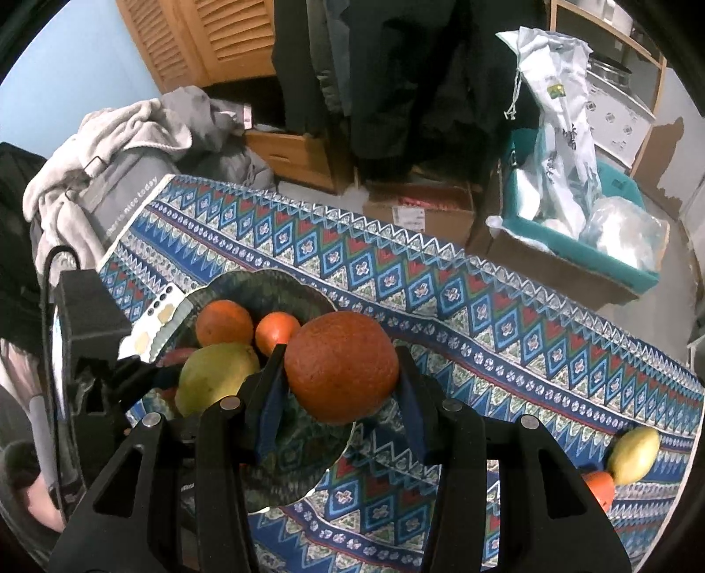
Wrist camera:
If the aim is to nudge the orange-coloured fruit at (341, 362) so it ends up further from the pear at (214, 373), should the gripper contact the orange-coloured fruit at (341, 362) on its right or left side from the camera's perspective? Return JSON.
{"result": "left"}
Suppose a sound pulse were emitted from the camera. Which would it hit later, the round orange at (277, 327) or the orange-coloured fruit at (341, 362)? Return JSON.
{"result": "the round orange"}
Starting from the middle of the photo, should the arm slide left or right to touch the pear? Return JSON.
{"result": "left"}
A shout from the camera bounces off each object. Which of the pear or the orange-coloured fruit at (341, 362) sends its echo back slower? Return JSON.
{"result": "the pear"}
